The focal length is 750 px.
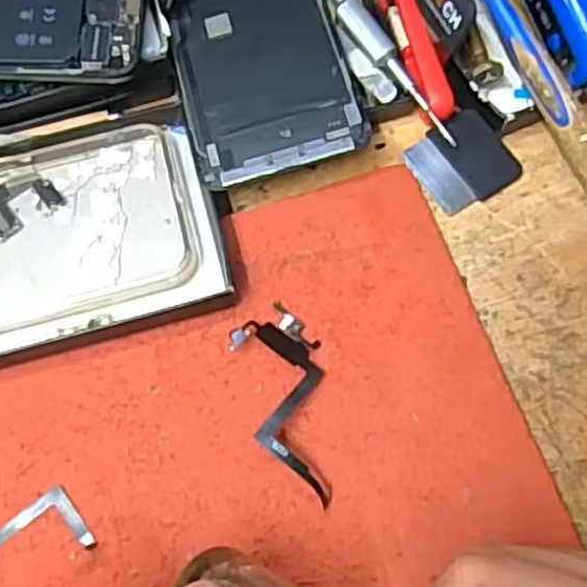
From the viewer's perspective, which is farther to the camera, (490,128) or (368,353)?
(490,128)

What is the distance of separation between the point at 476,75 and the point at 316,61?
0.231 ft

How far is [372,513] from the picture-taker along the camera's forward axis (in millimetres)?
280

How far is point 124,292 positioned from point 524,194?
0.176 m

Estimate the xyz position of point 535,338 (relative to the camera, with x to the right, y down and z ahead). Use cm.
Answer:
(9.7, 1.8, 30.6)

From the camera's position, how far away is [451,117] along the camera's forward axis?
0.331m

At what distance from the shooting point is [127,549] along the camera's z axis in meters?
0.278

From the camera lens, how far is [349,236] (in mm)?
318

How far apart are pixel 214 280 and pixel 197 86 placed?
3.49 inches

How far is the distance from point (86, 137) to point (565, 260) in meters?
0.215

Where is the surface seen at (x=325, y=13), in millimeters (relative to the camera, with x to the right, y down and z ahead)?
(14, -125, 332)

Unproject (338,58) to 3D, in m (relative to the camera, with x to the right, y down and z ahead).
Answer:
(0.019, -0.102, 0.324)

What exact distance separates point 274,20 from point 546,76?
4.75 inches

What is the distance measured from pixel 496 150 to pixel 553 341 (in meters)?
0.087

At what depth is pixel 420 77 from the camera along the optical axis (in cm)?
32.6

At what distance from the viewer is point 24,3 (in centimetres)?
31.5

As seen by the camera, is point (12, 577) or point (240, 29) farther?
point (240, 29)

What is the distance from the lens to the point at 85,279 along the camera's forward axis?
1.024 ft

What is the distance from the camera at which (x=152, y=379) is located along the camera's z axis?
0.299 m

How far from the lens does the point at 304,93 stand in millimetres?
321
